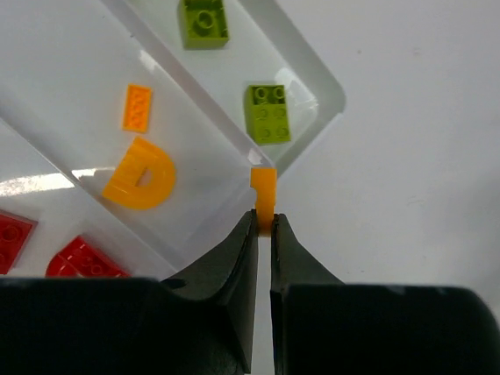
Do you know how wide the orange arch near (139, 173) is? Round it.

4 cm.

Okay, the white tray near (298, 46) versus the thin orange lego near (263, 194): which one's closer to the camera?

The thin orange lego.

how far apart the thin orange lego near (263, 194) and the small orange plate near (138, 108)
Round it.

15 cm.

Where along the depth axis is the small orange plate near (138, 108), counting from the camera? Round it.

25 cm.

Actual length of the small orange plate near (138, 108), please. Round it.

3 cm.

